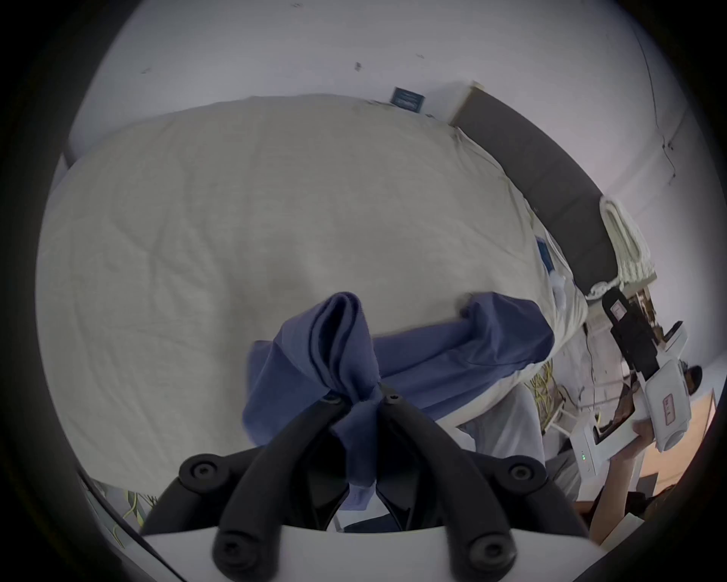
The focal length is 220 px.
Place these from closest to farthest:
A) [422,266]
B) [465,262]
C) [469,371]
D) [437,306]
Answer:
[469,371]
[437,306]
[422,266]
[465,262]

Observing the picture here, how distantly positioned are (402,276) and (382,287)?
0.041 meters

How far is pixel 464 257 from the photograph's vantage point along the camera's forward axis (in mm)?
399

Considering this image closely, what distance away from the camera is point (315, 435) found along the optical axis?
64 mm

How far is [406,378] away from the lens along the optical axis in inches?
9.35

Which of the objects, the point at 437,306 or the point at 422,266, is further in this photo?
the point at 422,266

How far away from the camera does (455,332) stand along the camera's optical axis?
291 mm

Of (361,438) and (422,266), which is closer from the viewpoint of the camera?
(361,438)

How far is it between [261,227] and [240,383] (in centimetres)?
22.0

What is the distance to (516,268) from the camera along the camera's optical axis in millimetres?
448

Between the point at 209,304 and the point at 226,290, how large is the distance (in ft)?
0.097

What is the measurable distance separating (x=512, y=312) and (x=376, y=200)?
1.062ft

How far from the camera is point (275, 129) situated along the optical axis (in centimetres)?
43.2

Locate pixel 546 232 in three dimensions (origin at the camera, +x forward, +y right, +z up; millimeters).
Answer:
(551, 635, 207)

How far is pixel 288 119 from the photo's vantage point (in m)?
0.477

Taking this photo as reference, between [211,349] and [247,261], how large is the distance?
0.413 ft

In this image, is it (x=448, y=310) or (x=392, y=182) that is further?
(x=392, y=182)

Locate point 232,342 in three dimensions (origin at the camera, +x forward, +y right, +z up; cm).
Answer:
(21.7, -15.4, -5.9)

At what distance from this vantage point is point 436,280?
1.150 feet

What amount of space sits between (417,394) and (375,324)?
106 mm

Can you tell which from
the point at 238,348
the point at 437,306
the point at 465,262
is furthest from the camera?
the point at 465,262

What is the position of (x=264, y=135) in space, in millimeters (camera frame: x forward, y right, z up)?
(406, -249, 391)

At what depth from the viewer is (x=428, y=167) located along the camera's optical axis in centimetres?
52.0
